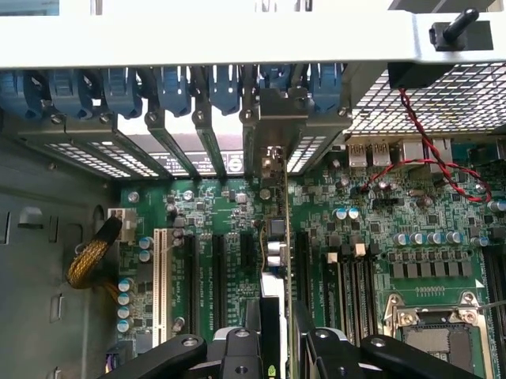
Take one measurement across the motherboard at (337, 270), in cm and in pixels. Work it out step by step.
True span ≈ 28.5 cm
Edge pixels: (119, 270), (500, 270)
Apparent span = 500 - 119 = 381 px
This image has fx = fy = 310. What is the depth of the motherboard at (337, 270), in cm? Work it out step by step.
Depth = focal length · true span / apparent span = 310 · 28.5 / 381 = 23.2 cm
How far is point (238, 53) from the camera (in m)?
0.092
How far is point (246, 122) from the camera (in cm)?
13.4
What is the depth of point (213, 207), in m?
0.238
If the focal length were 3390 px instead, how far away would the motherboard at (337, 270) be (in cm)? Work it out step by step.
Depth = focal length · true span / apparent span = 3390 · 28.5 / 381 = 253.6 cm
